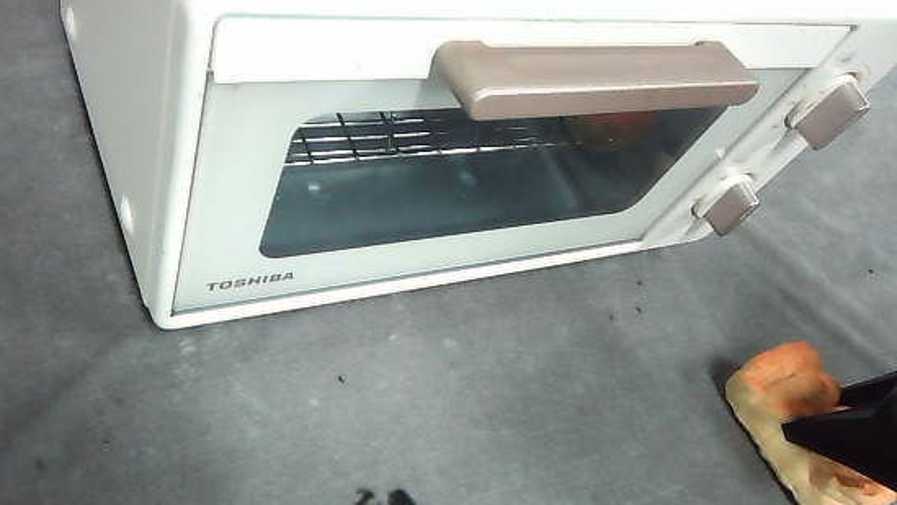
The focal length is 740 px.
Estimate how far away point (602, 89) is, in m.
0.252
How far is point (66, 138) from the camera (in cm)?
40.9
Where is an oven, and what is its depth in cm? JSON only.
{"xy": [180, 125], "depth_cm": 23.7}
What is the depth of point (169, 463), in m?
0.336
